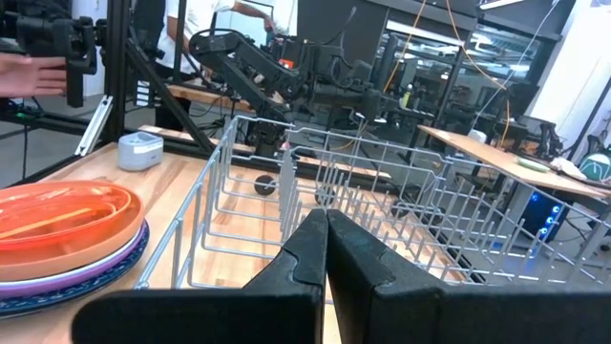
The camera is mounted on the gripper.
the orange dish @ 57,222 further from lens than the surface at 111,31 No.
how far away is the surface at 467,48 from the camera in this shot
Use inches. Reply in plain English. Along the camera's viewing axis, the surface at 467,48 is 172.6 in out.
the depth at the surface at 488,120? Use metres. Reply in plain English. The camera is separated from the surface at 488,120 by 4.005 m.
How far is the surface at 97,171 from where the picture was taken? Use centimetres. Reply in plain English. Measured from the camera, the surface at 97,171 is 57.9 cm away.
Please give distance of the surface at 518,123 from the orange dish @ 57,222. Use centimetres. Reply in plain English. The surface at 518,123 and the orange dish @ 57,222 are 444.4 cm apart.
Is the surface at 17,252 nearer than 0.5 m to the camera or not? Yes.
